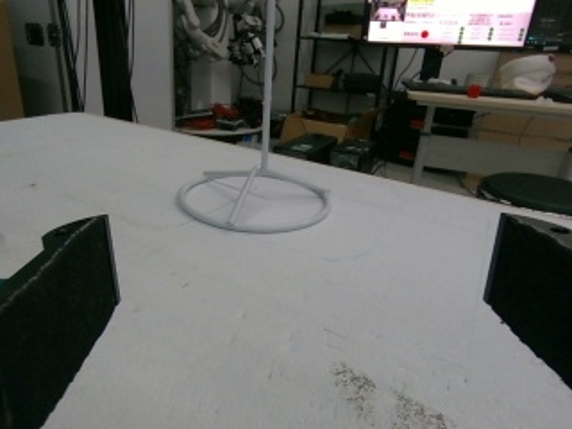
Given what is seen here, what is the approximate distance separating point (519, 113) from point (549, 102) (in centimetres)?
12.8

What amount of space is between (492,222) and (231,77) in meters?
3.293

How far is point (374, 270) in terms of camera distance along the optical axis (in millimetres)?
259

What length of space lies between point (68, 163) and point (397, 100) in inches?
106.32

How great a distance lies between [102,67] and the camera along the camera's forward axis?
130.1cm

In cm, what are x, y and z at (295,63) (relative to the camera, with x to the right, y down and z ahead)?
(8.0, -131.3, 338.5)

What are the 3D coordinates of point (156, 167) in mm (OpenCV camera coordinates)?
(-143, -52, 419)

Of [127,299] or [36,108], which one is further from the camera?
[36,108]

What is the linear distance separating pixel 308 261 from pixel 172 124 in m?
2.808

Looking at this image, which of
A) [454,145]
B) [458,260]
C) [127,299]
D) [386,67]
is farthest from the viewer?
[386,67]

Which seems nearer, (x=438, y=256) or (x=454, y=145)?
(x=438, y=256)

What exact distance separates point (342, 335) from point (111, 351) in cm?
11.1

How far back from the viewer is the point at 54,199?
31.9 centimetres

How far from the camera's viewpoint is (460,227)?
1.089 ft

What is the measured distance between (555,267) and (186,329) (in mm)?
161

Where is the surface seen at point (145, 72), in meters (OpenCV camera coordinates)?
(-0.920, -0.931, 2.478)

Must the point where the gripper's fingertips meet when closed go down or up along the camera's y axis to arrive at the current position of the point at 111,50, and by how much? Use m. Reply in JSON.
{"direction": "up", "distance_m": 0.563}

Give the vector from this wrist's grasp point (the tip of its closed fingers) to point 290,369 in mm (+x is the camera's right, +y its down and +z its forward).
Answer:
(1, 63, 62)

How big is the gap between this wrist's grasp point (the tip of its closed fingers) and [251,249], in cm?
16.0

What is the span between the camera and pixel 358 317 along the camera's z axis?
0.212 meters

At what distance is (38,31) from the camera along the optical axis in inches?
77.64

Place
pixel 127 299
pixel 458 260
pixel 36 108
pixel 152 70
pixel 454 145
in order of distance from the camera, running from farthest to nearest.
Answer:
pixel 152 70 > pixel 36 108 > pixel 454 145 > pixel 458 260 > pixel 127 299

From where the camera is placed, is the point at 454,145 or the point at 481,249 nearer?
the point at 481,249

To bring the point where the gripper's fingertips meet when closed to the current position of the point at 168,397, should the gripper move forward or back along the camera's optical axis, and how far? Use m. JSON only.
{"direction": "forward", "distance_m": 0.041}

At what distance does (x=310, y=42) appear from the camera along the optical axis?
3.345 metres

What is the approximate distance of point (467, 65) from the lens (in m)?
2.821

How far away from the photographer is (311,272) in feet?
0.816
